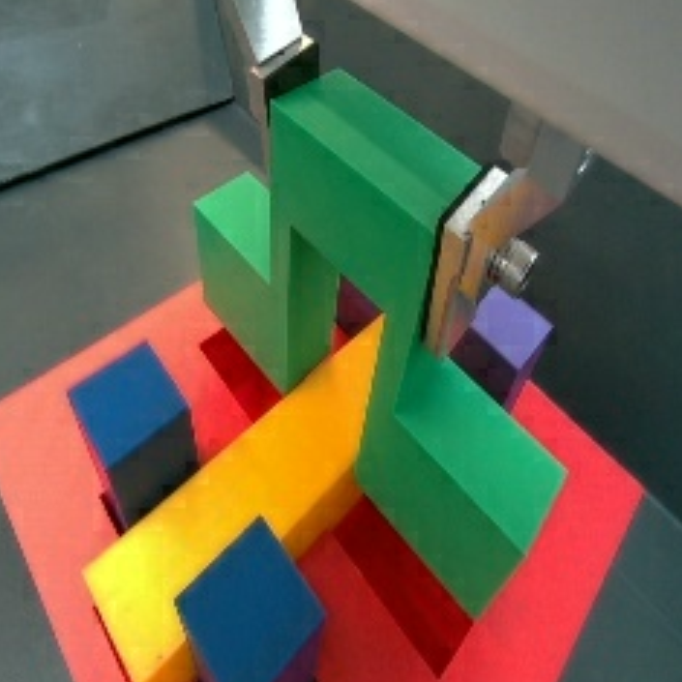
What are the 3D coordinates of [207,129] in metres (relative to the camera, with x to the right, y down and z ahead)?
(-0.134, -0.160, 0.453)

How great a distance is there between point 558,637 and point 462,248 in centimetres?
14.8

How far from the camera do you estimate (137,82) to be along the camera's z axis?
1.401ft

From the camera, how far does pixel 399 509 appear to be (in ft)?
0.540

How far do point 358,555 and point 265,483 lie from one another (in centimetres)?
8.6

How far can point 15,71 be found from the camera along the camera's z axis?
374 millimetres

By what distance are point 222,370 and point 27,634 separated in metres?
0.131

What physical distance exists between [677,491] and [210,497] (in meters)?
0.285

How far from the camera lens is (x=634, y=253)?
27.2 cm

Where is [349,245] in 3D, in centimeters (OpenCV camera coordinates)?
(0.2, -2.0, 12.9)

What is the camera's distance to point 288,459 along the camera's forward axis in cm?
17.9

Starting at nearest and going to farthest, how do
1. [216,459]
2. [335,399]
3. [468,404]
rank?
[468,404]
[216,459]
[335,399]

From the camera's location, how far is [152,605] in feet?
0.477

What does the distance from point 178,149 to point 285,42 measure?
33.4 centimetres

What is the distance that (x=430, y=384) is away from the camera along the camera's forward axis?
0.154 meters

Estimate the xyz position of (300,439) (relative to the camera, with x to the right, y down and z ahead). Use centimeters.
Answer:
(-1.7, 3.0, 18.4)

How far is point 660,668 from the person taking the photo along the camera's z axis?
23.6cm

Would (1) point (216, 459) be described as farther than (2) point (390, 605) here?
No

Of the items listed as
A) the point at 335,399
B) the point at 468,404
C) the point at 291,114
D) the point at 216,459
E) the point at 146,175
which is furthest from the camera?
the point at 146,175

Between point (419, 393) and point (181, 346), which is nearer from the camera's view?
point (419, 393)

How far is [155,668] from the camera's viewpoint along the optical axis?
0.136m

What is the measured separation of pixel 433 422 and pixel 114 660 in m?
0.130
